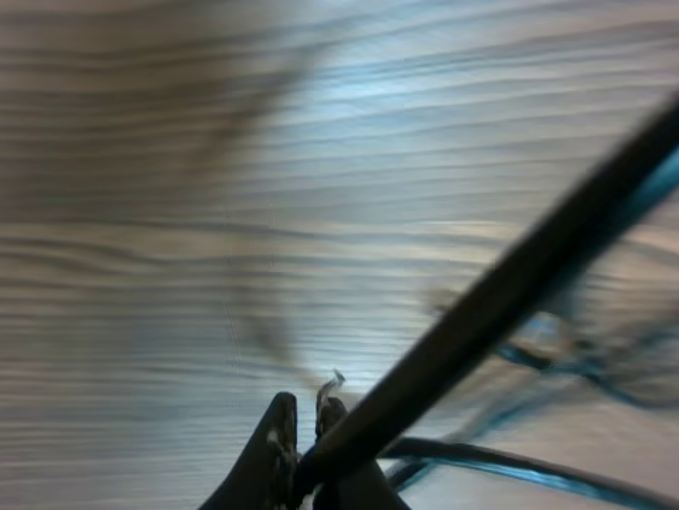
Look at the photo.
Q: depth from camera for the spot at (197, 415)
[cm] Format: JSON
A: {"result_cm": 17.9}
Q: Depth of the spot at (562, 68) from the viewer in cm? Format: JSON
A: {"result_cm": 15.3}
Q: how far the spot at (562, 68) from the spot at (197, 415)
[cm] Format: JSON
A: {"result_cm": 18.2}
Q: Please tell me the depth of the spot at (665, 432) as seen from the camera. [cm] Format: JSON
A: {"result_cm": 21.5}
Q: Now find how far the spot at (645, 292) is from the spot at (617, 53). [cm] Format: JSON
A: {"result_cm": 9.3}
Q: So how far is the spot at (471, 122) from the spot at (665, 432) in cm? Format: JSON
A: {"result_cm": 17.3}
